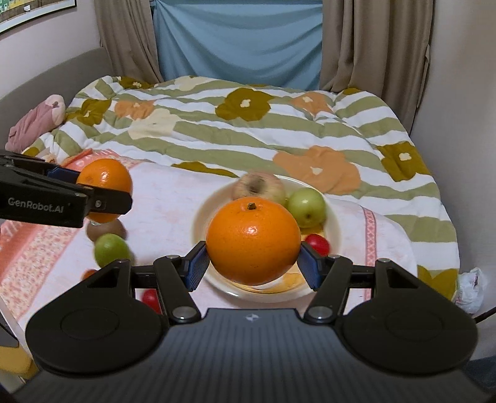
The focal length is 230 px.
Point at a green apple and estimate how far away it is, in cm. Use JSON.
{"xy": [305, 205], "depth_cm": 29.4}
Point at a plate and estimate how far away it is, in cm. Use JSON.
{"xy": [290, 286], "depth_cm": 25.5}
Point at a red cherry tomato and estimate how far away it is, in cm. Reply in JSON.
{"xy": [150, 298], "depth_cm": 22.0}
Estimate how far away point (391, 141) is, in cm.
80.6
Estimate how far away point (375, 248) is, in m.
0.294
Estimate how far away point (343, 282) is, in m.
0.075
